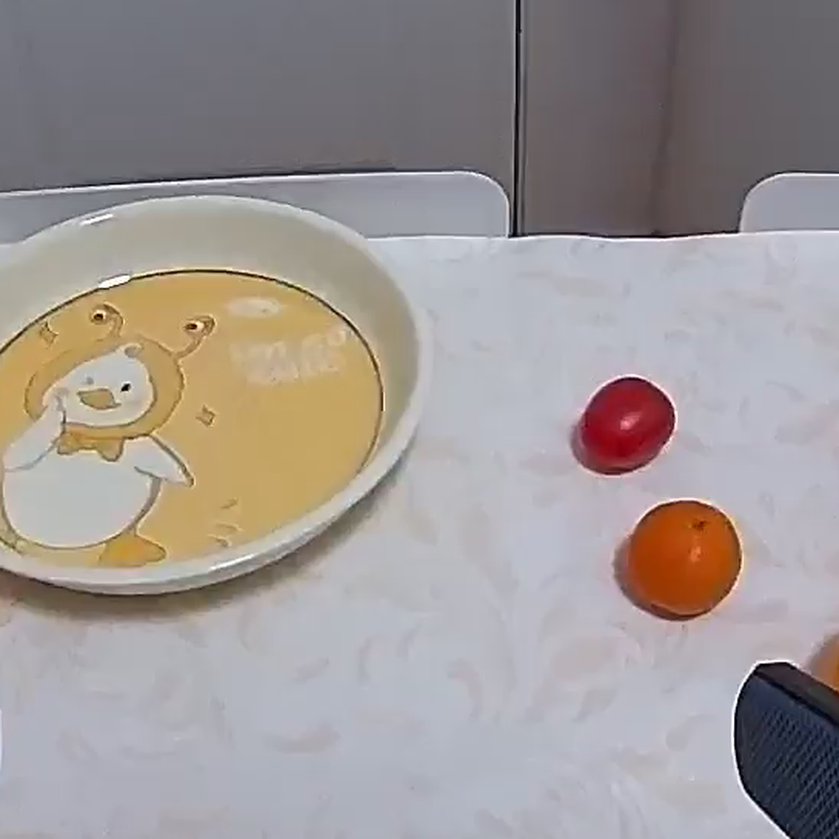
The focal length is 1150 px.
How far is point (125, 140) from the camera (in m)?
1.472
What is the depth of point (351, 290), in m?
0.455
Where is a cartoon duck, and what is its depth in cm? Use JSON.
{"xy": [85, 473], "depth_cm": 40.9}
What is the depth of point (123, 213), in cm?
47.5
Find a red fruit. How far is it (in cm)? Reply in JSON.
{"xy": [624, 425], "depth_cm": 39.2}
